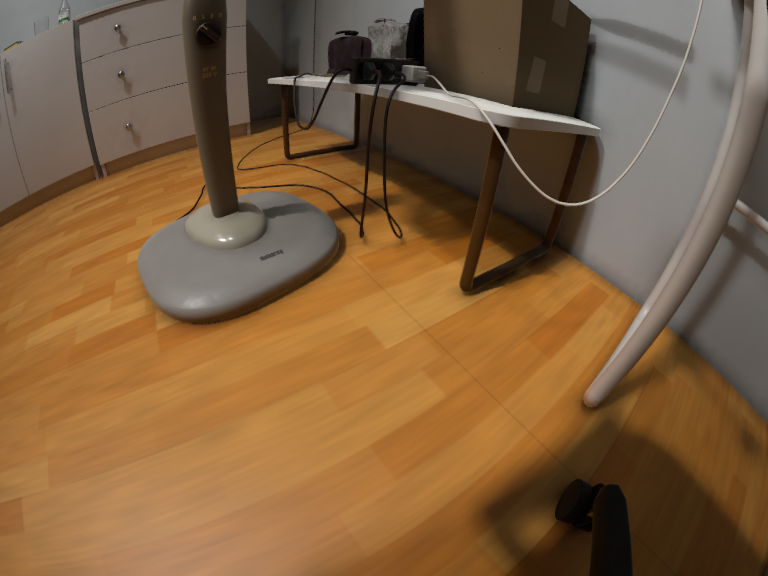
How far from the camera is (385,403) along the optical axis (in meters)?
0.360

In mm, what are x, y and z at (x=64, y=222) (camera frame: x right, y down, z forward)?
(-1124, -230, 695)

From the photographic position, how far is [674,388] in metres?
0.363

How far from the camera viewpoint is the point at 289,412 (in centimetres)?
34.0

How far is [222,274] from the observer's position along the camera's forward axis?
0.456 meters

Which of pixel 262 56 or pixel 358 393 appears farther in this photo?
pixel 262 56

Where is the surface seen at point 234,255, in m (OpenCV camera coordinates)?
(-0.249, -0.054, 0.488)

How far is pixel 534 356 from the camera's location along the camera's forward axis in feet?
1.389

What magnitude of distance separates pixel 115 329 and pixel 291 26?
183.4 centimetres

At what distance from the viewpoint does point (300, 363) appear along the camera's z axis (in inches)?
15.60

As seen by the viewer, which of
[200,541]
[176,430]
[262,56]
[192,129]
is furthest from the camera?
[262,56]

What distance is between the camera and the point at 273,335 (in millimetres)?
429

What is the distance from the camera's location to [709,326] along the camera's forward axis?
390mm

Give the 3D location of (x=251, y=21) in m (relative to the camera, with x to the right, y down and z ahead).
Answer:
(-0.768, -1.545, 1.269)

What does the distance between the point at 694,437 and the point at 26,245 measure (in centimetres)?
179.9

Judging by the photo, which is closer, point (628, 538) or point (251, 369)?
point (628, 538)

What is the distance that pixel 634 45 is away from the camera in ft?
1.090

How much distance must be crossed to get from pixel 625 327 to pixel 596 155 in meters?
0.349

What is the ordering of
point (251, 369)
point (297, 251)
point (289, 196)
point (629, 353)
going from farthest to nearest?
1. point (289, 196)
2. point (297, 251)
3. point (251, 369)
4. point (629, 353)

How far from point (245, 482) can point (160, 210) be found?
2.592ft

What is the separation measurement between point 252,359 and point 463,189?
730 millimetres

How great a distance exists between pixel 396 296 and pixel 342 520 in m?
0.340
